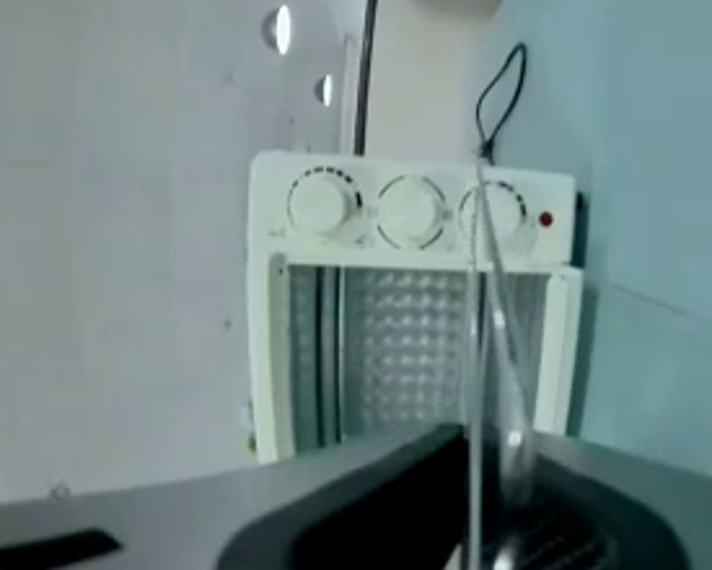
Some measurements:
What is the distance between the surface at (192, 371) and the surface at (141, 436), measured point to point in cm? Return JSON.
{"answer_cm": 97.4}
I'd like the distance from the camera to the oven at pixel (407, 307). (in cm) Return JSON.
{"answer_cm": 54.5}
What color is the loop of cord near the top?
The loop of cord is black.
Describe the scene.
A white toaster oven with three round knobs and a small red light stands in the middle of the view. There is a pale surface to its left and a blue-green area to its right. Dark and grey parts of the gripper fill the bottom edge, with a long, thin, shiny object reaching up in front of the oven.
Estimate how far the surface at (671, 382) lies from the oven at pixel (407, 307) in the physical scene. (in cm) Return JSON.
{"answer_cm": 37.6}
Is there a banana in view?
No, there is no banana in view.
For this image, is the surface at (633, 244) less than 55 centimetres away from the camera? Return JSON.
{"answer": true}
